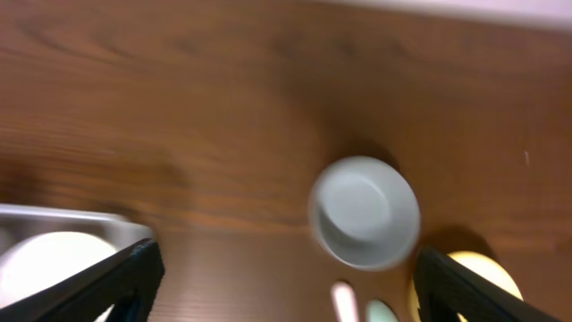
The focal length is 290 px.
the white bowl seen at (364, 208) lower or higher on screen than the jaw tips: Higher.
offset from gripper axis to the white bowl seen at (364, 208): Right 0.099 meters and down 0.135 meters.
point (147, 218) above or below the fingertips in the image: Above.
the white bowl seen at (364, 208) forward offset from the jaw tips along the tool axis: 0.233 meters.
